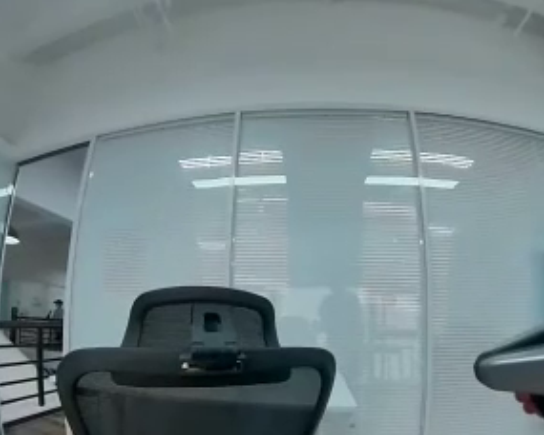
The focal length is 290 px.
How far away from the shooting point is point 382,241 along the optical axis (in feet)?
4.741

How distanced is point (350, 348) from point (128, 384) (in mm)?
1158

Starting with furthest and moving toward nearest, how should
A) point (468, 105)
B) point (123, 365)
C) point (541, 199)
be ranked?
point (468, 105)
point (541, 199)
point (123, 365)

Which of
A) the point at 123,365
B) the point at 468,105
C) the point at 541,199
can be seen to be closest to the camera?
the point at 123,365

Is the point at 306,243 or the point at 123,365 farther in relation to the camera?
the point at 306,243

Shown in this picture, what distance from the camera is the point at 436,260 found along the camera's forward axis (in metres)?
1.369

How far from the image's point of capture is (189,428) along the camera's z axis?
406mm

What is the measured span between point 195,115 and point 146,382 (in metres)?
1.768

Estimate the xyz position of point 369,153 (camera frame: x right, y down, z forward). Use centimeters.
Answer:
(54.6, -38.0, 163.1)

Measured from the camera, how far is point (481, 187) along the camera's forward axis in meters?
1.474

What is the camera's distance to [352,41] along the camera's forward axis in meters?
1.938

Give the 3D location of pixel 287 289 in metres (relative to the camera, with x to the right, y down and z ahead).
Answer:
(0.077, 0.361, 1.429)

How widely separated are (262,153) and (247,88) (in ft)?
1.676

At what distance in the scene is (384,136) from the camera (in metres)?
1.658

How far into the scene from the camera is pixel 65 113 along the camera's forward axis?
2117 millimetres

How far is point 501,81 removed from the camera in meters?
1.713

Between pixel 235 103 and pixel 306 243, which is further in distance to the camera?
pixel 235 103

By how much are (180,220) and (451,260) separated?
4.973 feet

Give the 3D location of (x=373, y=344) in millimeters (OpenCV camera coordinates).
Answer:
(506, 612, 1268)

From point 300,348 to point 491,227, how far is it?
149.6cm

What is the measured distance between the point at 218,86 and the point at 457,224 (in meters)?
1.697

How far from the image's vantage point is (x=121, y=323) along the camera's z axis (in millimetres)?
1495
